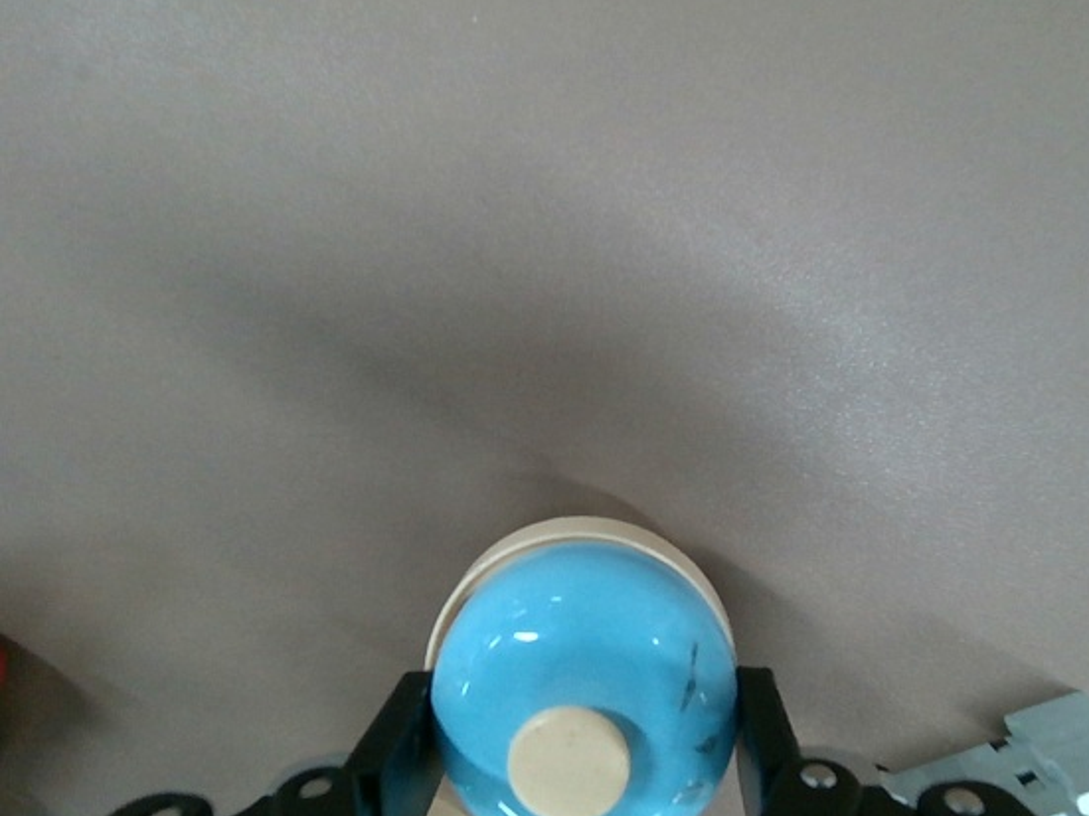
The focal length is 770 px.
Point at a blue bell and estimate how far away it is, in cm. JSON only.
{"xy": [584, 704], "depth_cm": 12.4}
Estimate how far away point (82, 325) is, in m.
0.187
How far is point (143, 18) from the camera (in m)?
0.178
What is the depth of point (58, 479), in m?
0.191
